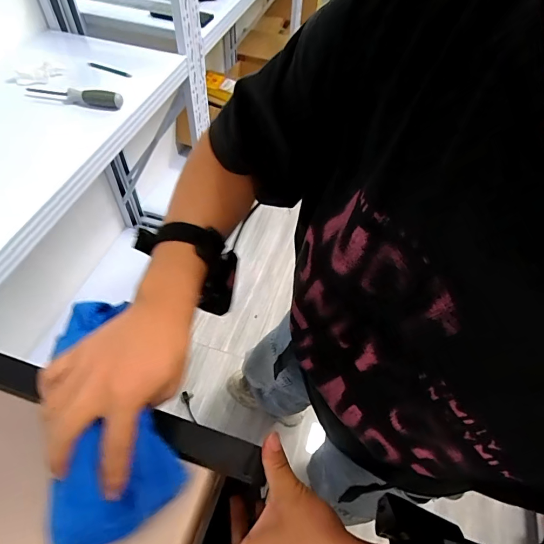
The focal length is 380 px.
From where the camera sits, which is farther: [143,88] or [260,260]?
[260,260]

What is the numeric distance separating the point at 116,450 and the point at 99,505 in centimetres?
4.1

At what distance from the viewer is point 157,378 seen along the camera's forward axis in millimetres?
290

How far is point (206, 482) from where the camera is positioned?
0.321m

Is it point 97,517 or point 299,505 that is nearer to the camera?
point 97,517

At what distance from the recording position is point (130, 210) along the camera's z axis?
62.51 inches

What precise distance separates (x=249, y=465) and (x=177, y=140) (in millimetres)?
1737

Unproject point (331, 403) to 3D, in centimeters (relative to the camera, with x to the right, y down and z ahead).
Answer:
(5.9, 13.0, 37.4)

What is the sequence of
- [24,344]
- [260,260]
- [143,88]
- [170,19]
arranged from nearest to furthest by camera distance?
[170,19] < [143,88] < [24,344] < [260,260]

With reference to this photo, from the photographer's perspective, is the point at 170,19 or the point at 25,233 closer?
the point at 25,233

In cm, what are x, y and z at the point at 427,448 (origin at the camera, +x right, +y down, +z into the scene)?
(12.1, 13.7, 29.3)

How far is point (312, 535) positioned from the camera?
0.285 meters

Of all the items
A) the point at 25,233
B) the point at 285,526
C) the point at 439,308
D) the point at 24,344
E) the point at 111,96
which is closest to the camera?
the point at 439,308

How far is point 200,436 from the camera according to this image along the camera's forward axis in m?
0.327

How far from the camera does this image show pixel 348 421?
357 millimetres

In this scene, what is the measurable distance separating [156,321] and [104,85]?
3.261ft

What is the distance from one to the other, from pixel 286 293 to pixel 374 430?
132.7cm

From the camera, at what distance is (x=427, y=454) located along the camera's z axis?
29.7cm

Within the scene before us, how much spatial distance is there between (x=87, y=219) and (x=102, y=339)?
1284 millimetres

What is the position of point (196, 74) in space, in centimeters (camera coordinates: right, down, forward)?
(-20.6, -54.2, 103.4)

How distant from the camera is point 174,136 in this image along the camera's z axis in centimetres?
175.8

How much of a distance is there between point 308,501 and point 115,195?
4.729ft

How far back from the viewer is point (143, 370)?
28.4 cm
